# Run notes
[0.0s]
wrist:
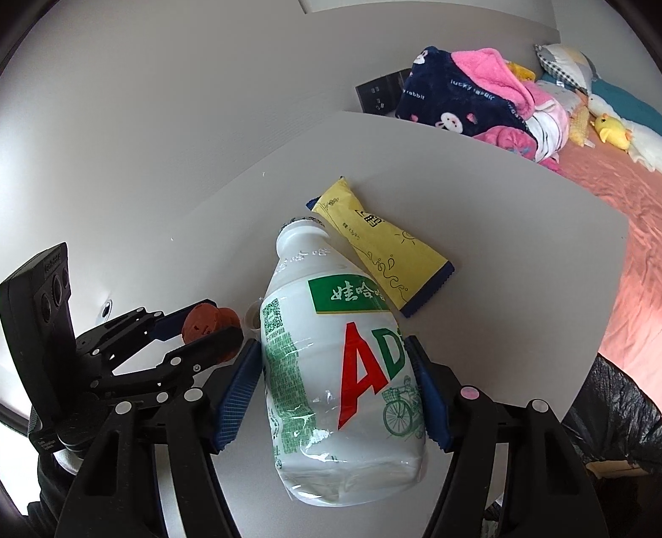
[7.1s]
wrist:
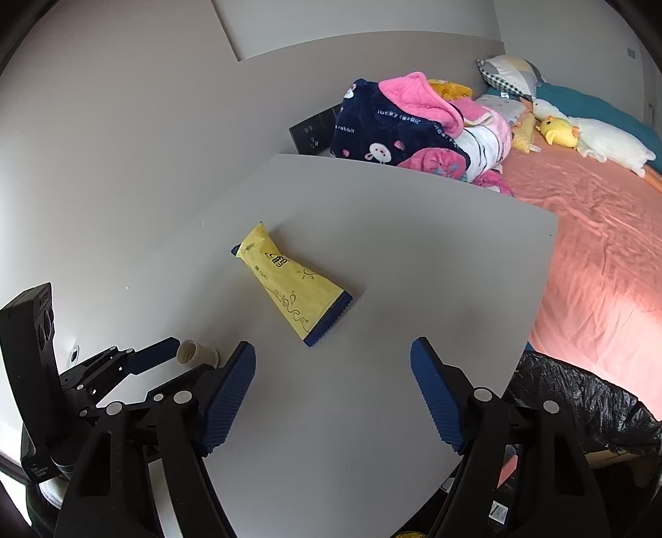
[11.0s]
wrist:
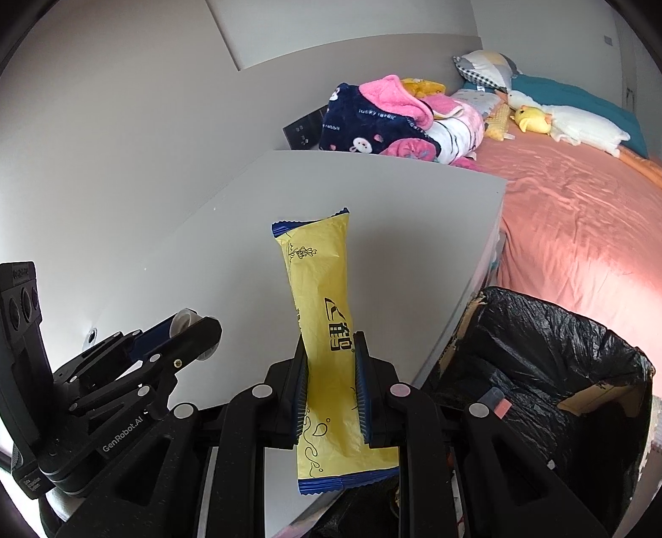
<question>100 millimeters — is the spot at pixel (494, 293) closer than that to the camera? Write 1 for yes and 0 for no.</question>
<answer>0</answer>
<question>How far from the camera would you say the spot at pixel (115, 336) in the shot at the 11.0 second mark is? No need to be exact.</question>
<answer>Looks like 142 millimeters.</answer>
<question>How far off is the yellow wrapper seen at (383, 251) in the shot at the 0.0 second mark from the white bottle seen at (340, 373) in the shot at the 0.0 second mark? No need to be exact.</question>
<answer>Just about 114 millimeters.</answer>
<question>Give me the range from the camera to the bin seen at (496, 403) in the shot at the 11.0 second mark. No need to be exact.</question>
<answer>Maybe 328 millimeters.</answer>
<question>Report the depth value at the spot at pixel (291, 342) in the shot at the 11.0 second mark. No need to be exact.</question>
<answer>The depth is 215 millimeters.</answer>
